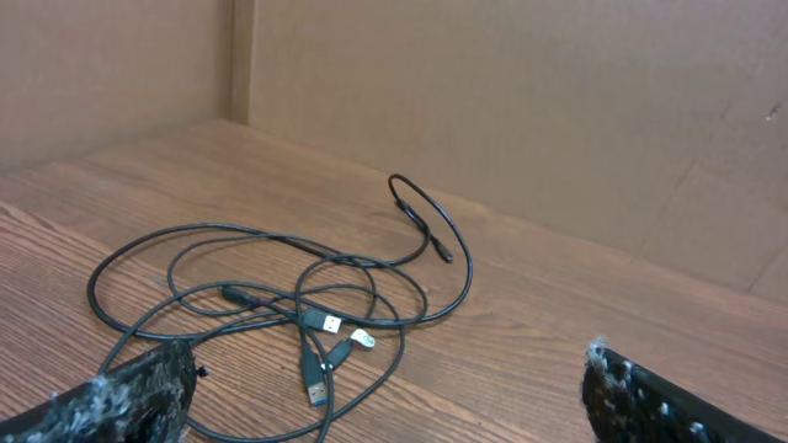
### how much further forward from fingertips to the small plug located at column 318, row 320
approx. 19.1 centimetres

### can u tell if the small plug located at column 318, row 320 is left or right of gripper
left

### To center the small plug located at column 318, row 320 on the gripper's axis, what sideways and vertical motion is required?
left 6.3 centimetres; down 14.7 centimetres

